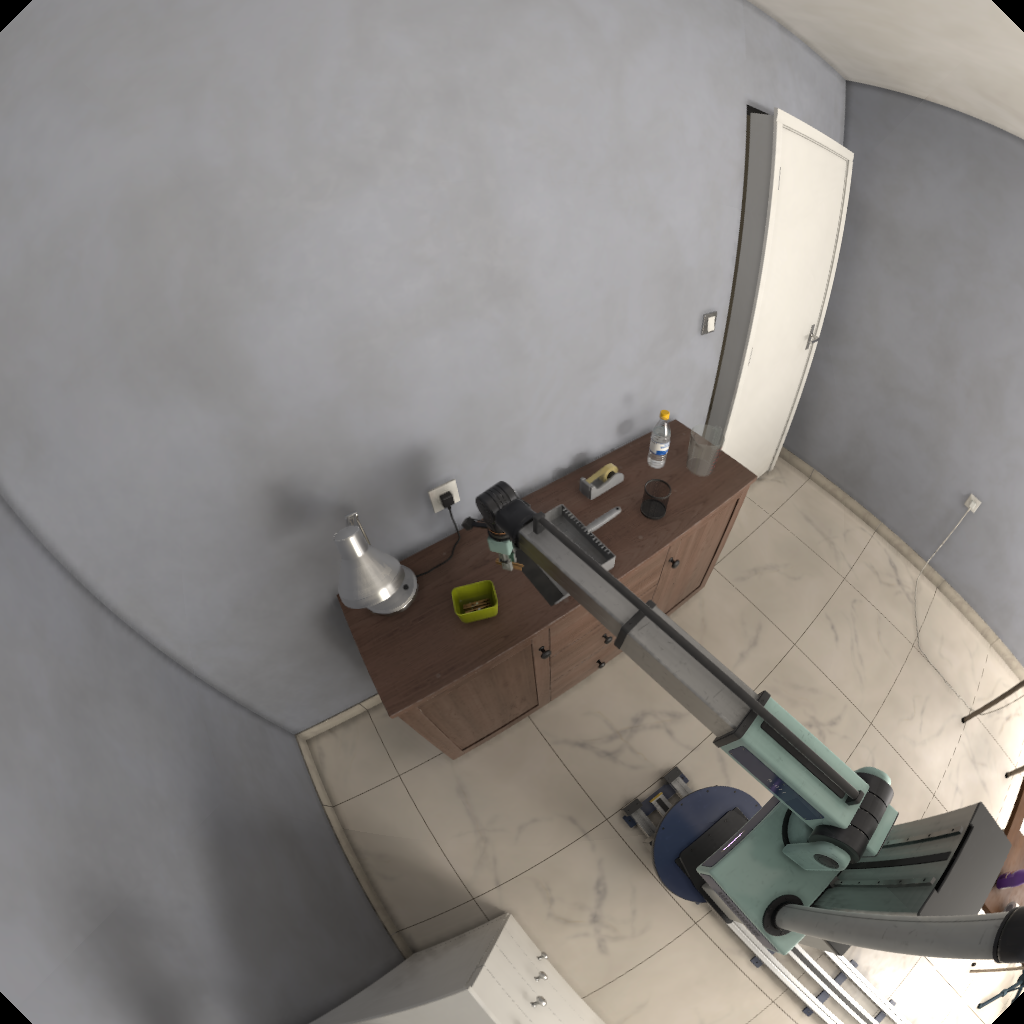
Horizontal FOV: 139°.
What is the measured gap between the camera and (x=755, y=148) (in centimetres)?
88.2

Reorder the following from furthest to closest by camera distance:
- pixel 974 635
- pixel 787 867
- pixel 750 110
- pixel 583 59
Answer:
pixel 974 635, pixel 750 110, pixel 583 59, pixel 787 867

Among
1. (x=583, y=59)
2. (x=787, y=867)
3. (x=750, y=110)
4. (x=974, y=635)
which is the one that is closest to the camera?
(x=787, y=867)

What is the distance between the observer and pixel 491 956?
0.590 m

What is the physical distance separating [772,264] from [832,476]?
1.681 metres

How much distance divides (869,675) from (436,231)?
248.6 cm

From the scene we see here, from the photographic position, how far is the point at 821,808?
16.38 inches

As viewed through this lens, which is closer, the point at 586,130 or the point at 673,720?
the point at 586,130

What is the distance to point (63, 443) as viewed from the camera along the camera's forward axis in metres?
0.485

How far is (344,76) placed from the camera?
0.407m

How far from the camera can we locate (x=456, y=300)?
839 millimetres

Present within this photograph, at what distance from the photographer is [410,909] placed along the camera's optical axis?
1.066 m

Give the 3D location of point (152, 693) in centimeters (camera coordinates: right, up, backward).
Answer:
(-93.5, -47.2, -74.6)

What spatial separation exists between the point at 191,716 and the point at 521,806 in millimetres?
1208

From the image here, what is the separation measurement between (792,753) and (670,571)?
3.143 feet

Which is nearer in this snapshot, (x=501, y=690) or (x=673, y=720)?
(x=501, y=690)

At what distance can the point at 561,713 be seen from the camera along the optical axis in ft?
5.301

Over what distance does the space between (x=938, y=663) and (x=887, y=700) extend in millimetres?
521

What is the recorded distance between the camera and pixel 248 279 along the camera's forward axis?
22.59 inches

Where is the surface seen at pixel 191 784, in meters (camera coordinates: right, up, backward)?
(-0.802, -0.682, -0.684)

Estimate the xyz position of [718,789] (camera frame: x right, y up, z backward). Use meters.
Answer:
(0.713, -0.959, -1.120)

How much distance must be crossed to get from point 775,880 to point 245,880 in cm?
117.4

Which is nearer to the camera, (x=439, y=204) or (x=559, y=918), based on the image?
(x=439, y=204)
